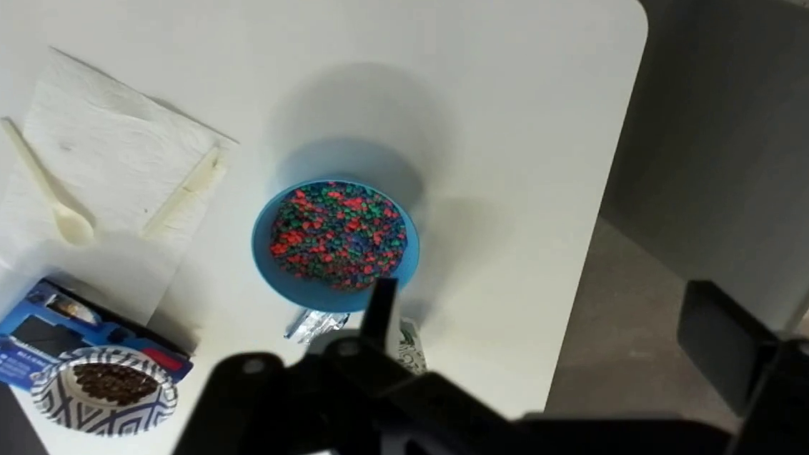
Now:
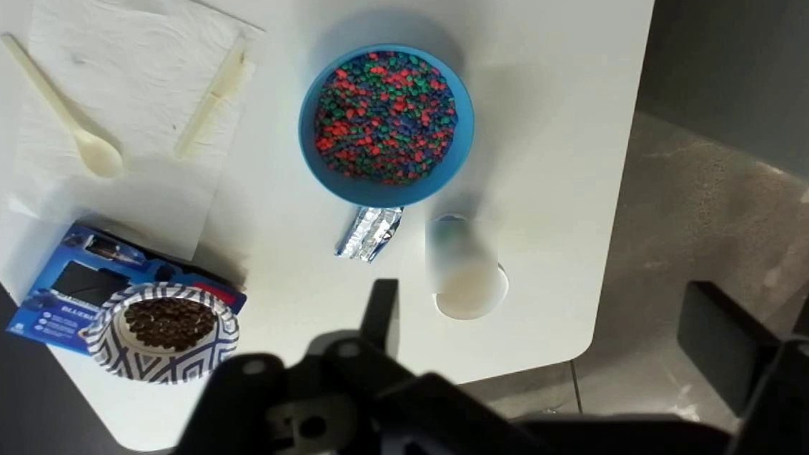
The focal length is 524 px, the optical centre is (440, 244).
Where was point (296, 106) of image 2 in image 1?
[256, 212]
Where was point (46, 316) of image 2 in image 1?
[2, 357]
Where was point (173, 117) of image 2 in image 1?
[146, 202]
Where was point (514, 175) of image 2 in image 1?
[465, 291]
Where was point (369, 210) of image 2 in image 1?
[314, 312]
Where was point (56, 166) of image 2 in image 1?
[34, 229]
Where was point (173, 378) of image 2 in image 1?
[109, 431]
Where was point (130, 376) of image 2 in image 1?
[68, 424]
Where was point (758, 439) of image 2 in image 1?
on the gripper
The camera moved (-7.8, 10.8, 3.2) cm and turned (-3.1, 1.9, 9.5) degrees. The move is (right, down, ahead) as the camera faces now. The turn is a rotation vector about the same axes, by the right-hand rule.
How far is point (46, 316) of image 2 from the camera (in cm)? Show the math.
Match in image 1: (2, 357)
Lens distortion: small
Without the rotation = (2, 357) rotated by (3.1, -1.9, -9.5) degrees = (1, 403)
Parallax in y = 403 - 316 = 87 px
Pixels from centre = 403 - 244 = 159 px
Depth = (focal length * move down - pixels from centre * move ahead) / parallax = (524 * 10.8 - 159 * 3.2) / 87 = (5659.2 - 508.8) / 87 = 5150.4 / 87 = 59.2 cm
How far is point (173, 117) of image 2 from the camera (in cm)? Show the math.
Match in image 1: (146, 202)
Lens distortion: small
Without the rotation = (146, 202) rotated by (3.1, -1.9, -9.5) degrees = (116, 224)
Parallax in y = 224 - 117 = 107 px
Pixels from centre = 224 - 244 = -20 px
Depth = (focal length * move down - pixels from centre * move ahead) / parallax = (524 * 10.8 - (-20) * 3.2) / 107 = (5659.2 - (-64)) / 107 = 5723.2 / 107 = 53.5 cm
